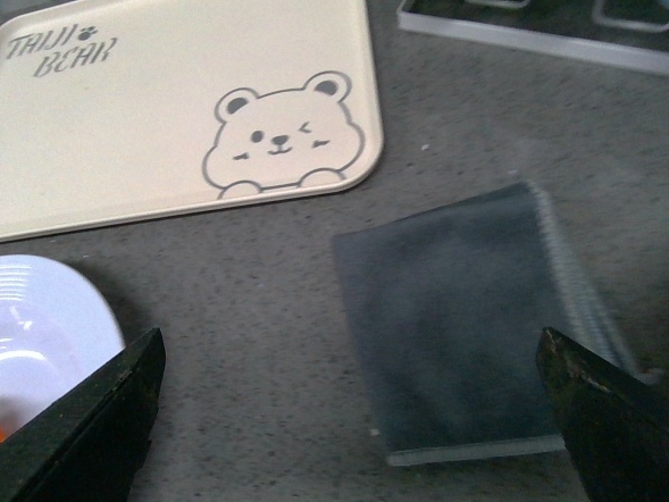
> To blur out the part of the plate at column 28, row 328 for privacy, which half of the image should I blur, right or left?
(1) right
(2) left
2
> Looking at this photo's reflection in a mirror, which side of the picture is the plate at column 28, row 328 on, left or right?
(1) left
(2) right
2
